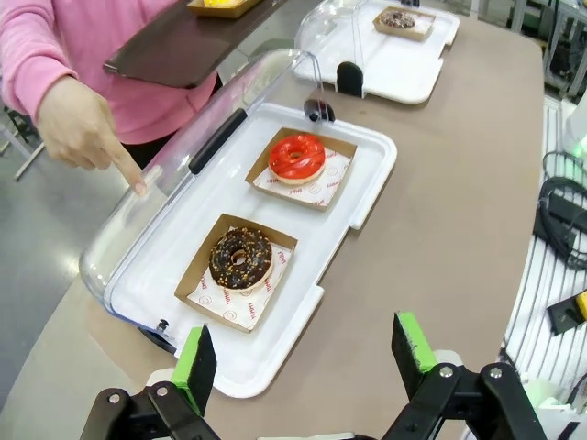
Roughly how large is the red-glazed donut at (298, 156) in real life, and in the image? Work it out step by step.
Real span ≈ 8.9 cm
Opposite edges: (269, 159), (325, 159)
Span in pixels = 325 − 269 = 56 px
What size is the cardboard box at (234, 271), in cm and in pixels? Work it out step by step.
Real span ≈ 14.9 cm
Opposite edges: (211, 318), (258, 224)
Span in pixels = √((258 − 211)² + (318 − 224)²) = 105 px
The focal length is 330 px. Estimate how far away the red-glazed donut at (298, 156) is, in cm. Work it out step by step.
Distance from the camera = focal length × real span ÷ span in pixels = 330 × 8.9 ÷ 56 = 52.4 cm
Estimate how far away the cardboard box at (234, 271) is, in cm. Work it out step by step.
Distance from the camera = focal length × real span ÷ span in pixels = 330 × 14.9 ÷ 105 = 46.8 cm
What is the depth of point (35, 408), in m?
1.235
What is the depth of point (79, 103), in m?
0.290
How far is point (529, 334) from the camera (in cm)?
47.9
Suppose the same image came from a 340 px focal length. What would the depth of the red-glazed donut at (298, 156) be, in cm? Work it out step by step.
Distance from the camera = focal length × real span ÷ span in pixels = 340 × 8.9 ÷ 56 = 54.0 cm
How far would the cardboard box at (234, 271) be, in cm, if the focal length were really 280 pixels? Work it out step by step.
Distance from the camera = focal length × real span ÷ span in pixels = 280 × 14.9 ÷ 105 = 39.7 cm
